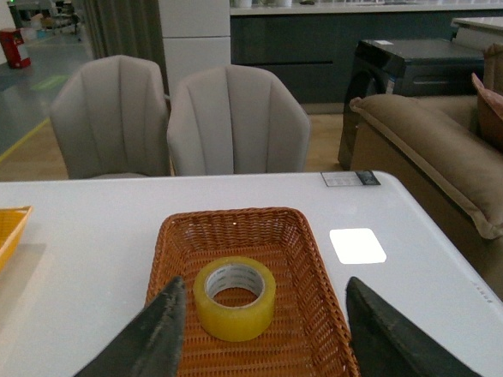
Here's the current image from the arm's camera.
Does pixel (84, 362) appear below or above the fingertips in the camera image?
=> below
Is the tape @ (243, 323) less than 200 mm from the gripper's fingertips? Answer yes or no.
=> no
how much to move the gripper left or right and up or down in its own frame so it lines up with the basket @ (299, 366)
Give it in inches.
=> right 2.7 in, down 12.2 in
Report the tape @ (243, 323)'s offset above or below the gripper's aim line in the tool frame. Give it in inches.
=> down 10.5 in
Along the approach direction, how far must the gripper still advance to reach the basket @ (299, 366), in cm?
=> 19.1 cm
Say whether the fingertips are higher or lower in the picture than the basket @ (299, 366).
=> higher
